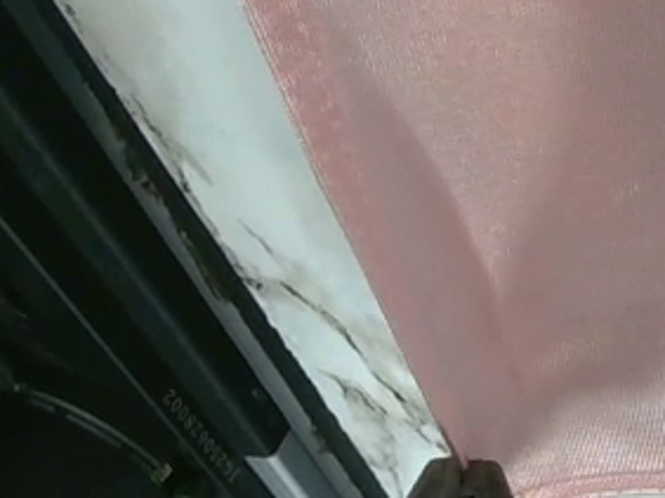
<question>I'm trying to tell which is farther from the camera, the point at (557, 5) or the point at (156, 62).</question>
<answer>point at (156, 62)</answer>
<question>how far apart the point at (53, 5) and the point at (583, 17)
Report lengths in mm.</question>
<answer>86</answer>
<question>What's the distance from my viewpoint to the point at (583, 17) (mm)?</question>
<answer>113</answer>
<question>what's the real distance the point at (529, 390) to the point at (168, 487)
Report lengths in mm.</question>
<answer>108</answer>
